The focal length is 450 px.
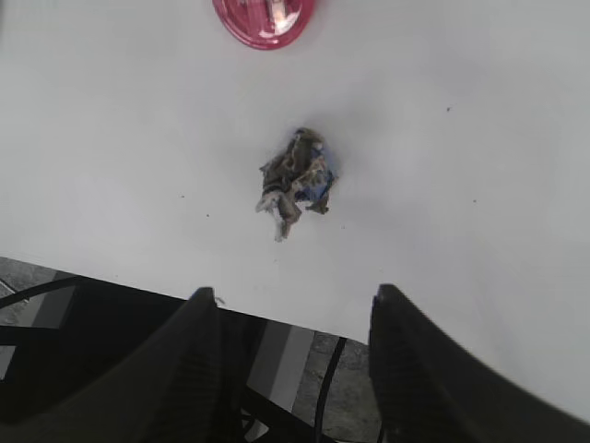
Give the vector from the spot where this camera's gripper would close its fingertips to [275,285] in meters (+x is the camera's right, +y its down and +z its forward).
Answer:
(-0.010, 0.018, 0.121)

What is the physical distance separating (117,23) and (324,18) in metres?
0.083

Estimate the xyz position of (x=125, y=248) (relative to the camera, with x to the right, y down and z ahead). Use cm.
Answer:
(-9.0, 2.3, 23.9)

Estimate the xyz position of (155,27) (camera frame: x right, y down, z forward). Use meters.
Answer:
(-0.057, -0.071, 0.183)

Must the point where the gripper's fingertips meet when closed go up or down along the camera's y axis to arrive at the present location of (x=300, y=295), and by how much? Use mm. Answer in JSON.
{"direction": "down", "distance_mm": 24}

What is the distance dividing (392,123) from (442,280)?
8.8 cm

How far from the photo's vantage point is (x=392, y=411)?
0.327ft

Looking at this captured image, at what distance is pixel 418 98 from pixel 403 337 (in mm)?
123

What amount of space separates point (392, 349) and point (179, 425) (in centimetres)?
4.5

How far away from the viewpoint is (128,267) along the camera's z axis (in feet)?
0.803

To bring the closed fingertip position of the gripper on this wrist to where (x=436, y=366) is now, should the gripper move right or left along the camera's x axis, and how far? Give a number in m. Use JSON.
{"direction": "right", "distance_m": 0.026}

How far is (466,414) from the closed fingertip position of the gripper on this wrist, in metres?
0.062

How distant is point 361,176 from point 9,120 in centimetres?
16.3

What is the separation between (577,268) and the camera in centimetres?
22.0

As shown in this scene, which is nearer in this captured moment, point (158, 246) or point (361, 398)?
point (158, 246)

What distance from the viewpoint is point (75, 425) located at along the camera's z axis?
63 mm

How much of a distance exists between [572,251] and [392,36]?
0.134 m

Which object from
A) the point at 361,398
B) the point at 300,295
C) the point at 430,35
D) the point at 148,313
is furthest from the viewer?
the point at 361,398

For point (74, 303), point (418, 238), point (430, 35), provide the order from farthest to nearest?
point (74, 303), point (418, 238), point (430, 35)

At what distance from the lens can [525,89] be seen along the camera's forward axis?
0.596 feet

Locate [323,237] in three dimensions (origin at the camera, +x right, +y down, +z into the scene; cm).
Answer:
(1.3, 1.6, 22.5)

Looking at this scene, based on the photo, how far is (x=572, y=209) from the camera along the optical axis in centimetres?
20.5

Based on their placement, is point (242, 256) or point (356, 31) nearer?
point (356, 31)

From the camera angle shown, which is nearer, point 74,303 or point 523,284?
point 523,284

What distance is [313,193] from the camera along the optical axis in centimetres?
19.7

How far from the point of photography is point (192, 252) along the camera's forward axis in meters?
0.236

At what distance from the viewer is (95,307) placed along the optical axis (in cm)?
49.4
